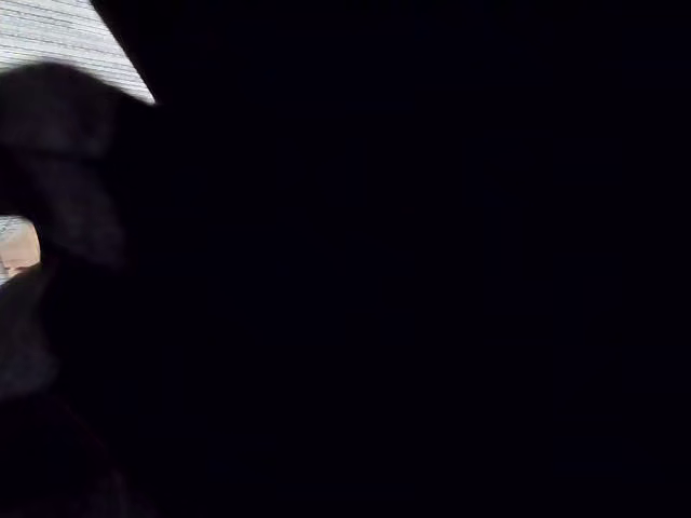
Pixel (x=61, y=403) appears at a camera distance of 57 millimetres.
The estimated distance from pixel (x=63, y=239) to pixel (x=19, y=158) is 16 millimetres.
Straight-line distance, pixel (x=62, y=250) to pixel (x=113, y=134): 27 millimetres.
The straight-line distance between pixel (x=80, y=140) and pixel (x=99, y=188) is 10 millimetres.
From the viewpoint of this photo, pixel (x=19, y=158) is 62 millimetres away.
